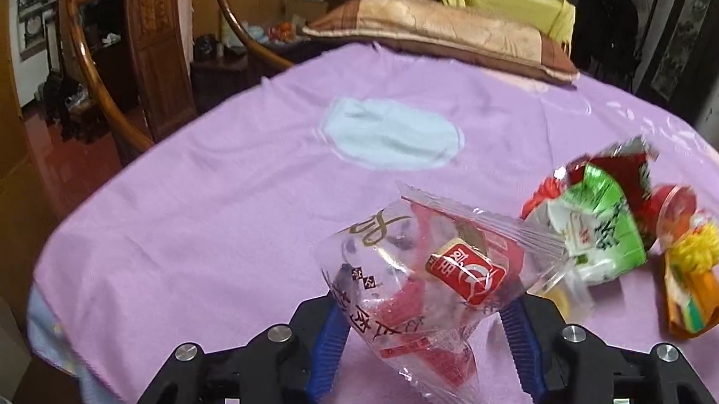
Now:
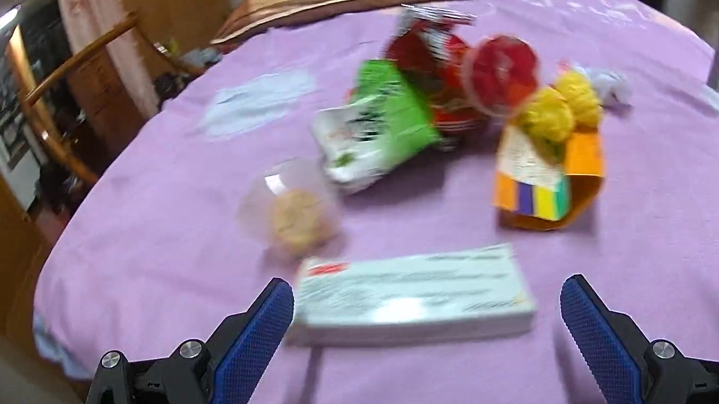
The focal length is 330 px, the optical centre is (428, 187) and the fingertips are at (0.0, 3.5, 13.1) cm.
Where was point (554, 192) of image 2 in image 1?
[689, 311]
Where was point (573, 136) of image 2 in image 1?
[705, 273]
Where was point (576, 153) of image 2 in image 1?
[711, 287]
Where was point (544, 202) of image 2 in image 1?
[686, 318]
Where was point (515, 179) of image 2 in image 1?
[673, 299]
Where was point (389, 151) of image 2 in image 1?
[617, 263]
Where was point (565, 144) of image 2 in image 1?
[700, 278]
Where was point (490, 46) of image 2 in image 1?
[679, 192]
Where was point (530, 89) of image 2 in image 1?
[685, 230]
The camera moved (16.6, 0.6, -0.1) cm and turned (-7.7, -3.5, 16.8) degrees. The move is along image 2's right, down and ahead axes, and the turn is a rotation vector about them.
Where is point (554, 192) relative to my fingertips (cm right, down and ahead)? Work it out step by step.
In image 1: (689, 311)
Lens distortion: too large to triangulate
Depth by eye ≈ 18.7 cm
Right of the camera ≈ 7.6 cm
Down from the camera ≈ 0.3 cm
From the fingertips = (right, down, depth) - fingertips = (7.6, 0.3, 18.7) - (0.0, 3.5, 13.1) = (7.6, -3.2, 5.6) cm
Between the fingers? no
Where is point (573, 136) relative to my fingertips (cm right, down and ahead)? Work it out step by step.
In image 1: (705, 273)
Lens distortion: too large to triangulate
Depth by eye ≈ 18.8 cm
Right of the camera ≈ 8.9 cm
Down from the camera ≈ -3.2 cm
From the fingertips = (right, down, depth) - fingertips = (8.9, -3.2, 18.8) - (0.0, 3.5, 13.1) = (8.9, -6.7, 5.7) cm
Between the fingers? no
